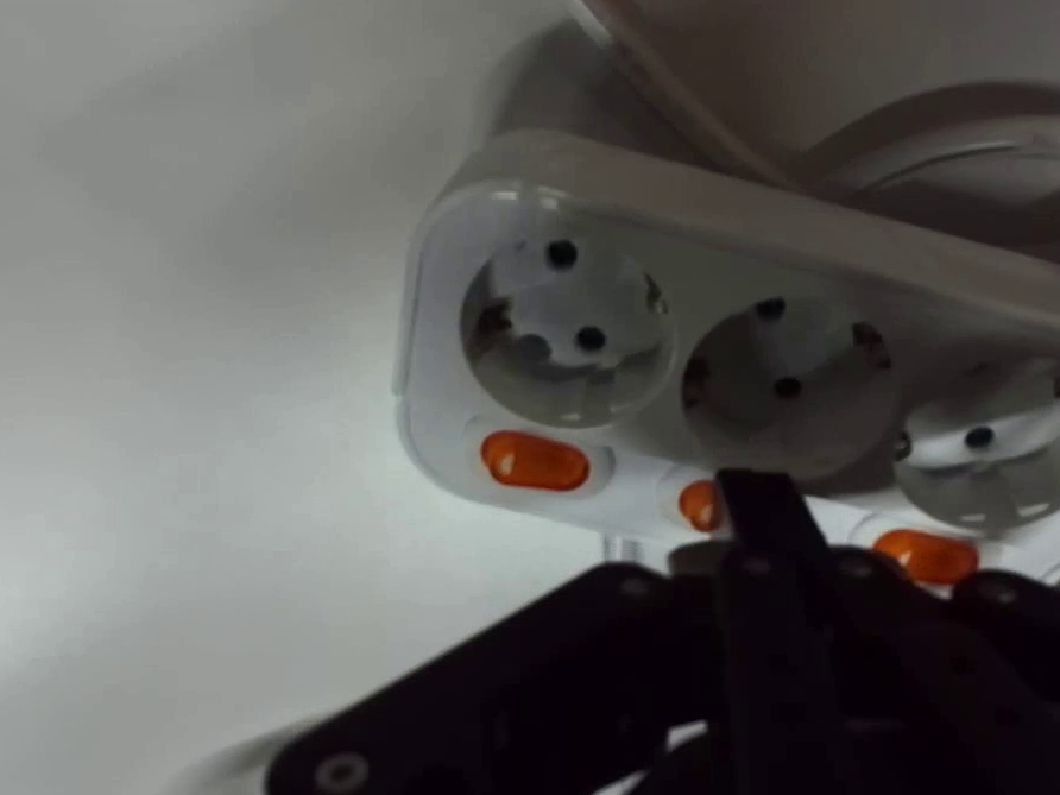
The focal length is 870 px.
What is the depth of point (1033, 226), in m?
0.200
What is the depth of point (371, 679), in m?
0.262
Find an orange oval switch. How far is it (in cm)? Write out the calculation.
Pixel: (530, 461)
Edge pixels: (481, 453), (590, 472)
Span in the image = sqrt((590 - 481)^2 + (472 - 453)^2) = 111 px
Actual span: about 2.2 cm
Depth = focal length * actual span / span in the image = 870 * 2.2 / 111 = 17.2 cm
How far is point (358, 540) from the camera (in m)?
0.244
